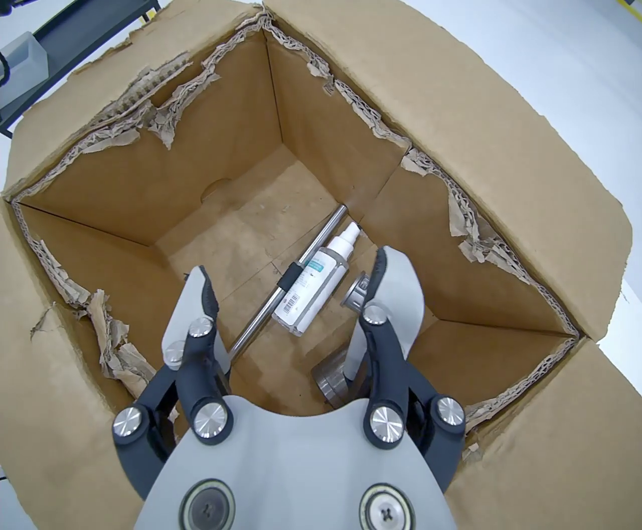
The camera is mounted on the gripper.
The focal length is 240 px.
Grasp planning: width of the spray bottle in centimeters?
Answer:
4.0cm
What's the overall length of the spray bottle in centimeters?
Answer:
13.5cm
